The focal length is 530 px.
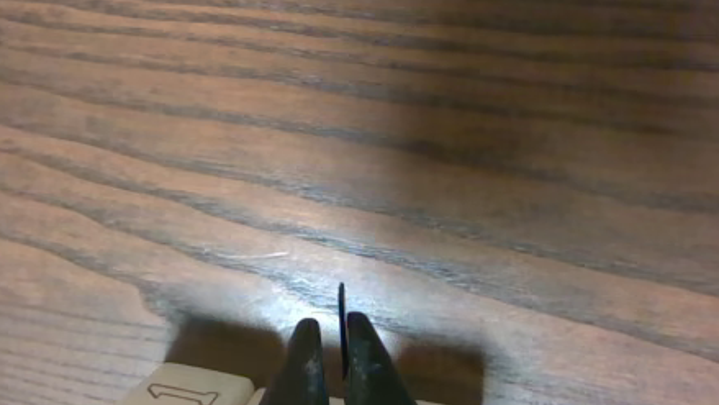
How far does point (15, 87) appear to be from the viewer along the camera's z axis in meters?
0.152

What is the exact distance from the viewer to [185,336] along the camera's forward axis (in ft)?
0.505

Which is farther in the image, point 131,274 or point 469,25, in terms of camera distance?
point 131,274

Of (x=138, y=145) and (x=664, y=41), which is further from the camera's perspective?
(x=138, y=145)

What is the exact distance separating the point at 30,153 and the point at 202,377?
0.280 feet

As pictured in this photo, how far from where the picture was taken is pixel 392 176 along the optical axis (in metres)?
0.140

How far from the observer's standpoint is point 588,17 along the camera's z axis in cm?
12.8

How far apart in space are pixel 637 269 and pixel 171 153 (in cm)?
12.5

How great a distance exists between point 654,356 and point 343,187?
86 millimetres

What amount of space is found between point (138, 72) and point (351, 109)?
6.3 centimetres

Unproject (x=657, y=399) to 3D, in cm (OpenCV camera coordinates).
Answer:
(7.2, 4.8, 13.8)

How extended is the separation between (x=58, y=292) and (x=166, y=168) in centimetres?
5.4

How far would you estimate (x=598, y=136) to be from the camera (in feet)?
0.431

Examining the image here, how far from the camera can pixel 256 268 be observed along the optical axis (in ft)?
0.486

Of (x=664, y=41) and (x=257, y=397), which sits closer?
(x=664, y=41)

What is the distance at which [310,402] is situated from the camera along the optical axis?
6.7 centimetres

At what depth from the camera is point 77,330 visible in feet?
0.522

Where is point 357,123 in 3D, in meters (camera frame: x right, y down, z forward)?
(-0.001, -0.021, 0.139)

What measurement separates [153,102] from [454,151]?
0.278ft

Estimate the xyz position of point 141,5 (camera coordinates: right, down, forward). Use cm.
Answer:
(-6.2, -5.6, 14.3)

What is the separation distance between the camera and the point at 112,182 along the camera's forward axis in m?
0.151
